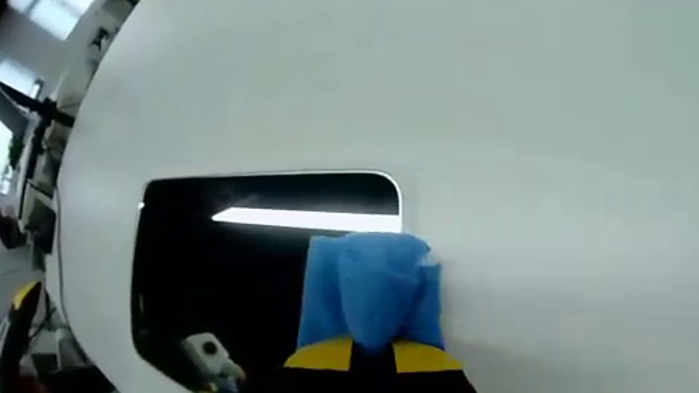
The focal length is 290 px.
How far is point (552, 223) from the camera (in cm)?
12.0
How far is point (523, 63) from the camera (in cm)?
13.9
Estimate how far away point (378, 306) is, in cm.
10.1
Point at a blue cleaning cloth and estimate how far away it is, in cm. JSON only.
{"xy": [371, 289], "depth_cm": 10.2}
